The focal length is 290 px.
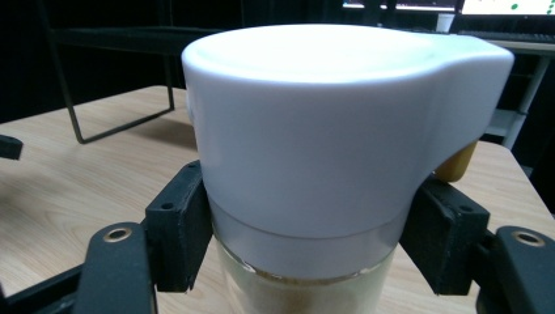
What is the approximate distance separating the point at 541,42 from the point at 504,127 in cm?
44.5

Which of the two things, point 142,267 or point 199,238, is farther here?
point 199,238

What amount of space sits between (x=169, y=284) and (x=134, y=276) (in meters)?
0.022

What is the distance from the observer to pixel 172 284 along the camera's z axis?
0.238ft

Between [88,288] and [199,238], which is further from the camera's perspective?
[199,238]

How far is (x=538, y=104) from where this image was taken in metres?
1.242

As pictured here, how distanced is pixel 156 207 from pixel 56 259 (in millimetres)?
273

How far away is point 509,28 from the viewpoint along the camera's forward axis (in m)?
1.247

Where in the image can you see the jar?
(314, 162)

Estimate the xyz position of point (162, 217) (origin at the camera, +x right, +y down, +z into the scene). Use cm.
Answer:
(-2.7, 1.5, 6.8)

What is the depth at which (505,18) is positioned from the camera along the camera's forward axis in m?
1.242

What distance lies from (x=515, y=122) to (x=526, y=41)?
1.427 ft

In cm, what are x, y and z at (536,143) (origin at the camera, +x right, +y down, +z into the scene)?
(119.4, -6.3, 130.4)

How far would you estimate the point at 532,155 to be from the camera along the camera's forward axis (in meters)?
1.331

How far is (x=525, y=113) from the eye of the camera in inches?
49.11

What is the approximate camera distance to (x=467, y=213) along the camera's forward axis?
0.218 feet

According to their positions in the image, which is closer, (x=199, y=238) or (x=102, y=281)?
(x=102, y=281)

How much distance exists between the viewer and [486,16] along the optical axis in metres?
1.269
